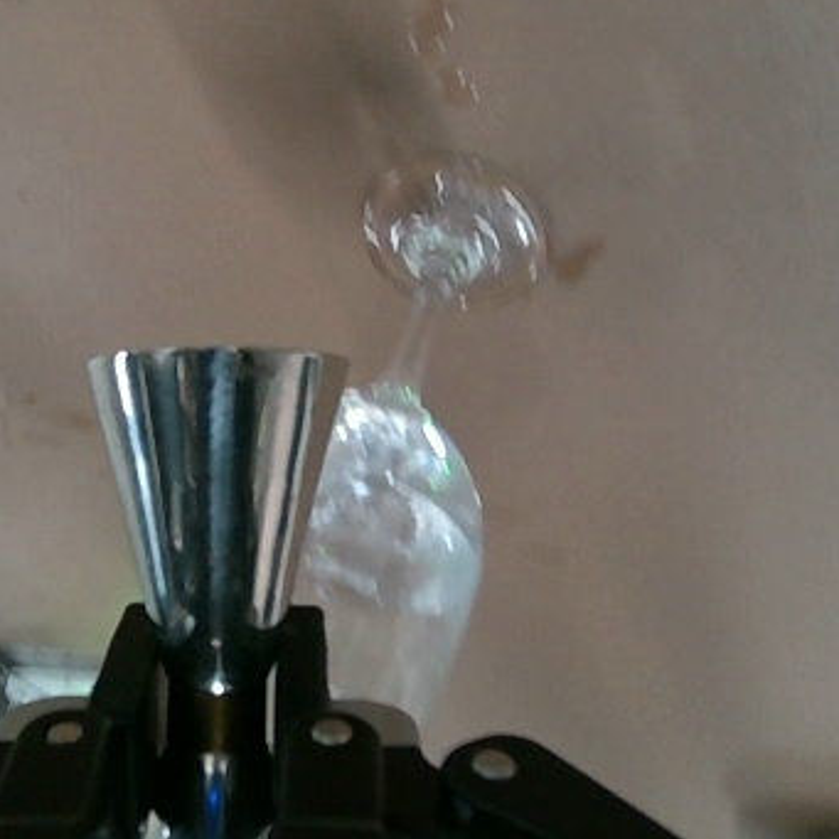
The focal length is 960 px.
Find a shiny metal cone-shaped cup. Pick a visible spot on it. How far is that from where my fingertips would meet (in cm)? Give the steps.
Where the fingertips would meet: at (221, 698), depth ≈ 16.4 cm
Shiny metal cone-shaped cup: at (215, 431), depth ≈ 13.0 cm
Ahead = object depth − fingertip depth = 13.0 − 16.4 = -3.4 cm
Right of the fingertips ≈ 0.1 cm
Down from the fingertips ≈ -4.9 cm
Total distance = √(ahead² + right² + down²) = √((-3.4)² + 0.1² + (-4.9)²) = 6.0 cm
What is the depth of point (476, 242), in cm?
35.8
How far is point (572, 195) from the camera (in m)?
0.33
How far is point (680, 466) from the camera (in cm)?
40.6
